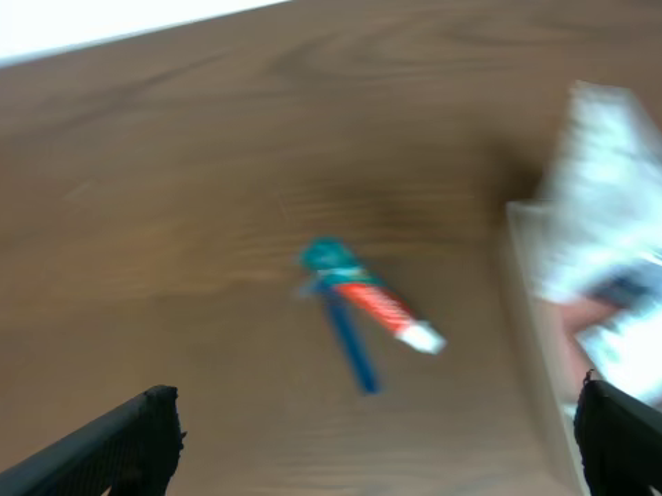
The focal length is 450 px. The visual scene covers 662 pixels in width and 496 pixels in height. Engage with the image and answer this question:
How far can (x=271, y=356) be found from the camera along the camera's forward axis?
1.327 ft

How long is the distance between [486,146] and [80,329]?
43.5 cm

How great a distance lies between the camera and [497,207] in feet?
1.331

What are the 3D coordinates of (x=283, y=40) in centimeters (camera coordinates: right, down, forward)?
(-5.5, -24.5, 53.4)

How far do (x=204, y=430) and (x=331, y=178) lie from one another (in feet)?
0.852

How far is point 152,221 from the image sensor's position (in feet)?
1.582

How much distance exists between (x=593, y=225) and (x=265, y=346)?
0.285m

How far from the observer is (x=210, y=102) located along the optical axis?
20.62 inches

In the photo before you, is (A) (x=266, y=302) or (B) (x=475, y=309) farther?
(A) (x=266, y=302)

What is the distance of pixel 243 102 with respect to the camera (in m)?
0.513

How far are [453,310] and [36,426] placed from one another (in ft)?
1.290

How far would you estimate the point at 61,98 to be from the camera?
577 mm

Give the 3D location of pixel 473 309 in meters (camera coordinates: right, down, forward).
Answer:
(0.124, 0.053, 0.379)

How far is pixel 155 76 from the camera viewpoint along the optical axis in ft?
1.824

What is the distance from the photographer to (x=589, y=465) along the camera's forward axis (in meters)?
0.085

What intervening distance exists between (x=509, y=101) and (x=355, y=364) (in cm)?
30.2

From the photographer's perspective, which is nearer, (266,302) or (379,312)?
(379,312)

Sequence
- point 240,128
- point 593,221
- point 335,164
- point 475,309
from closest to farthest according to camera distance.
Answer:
point 593,221, point 475,309, point 335,164, point 240,128

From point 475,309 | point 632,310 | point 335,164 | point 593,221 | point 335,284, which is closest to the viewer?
point 593,221

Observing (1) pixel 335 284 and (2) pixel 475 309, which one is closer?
(2) pixel 475 309

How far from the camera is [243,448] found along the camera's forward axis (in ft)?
1.254

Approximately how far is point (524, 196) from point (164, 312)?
1.175ft

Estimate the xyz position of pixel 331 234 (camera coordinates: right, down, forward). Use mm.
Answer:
(1, -13, 433)
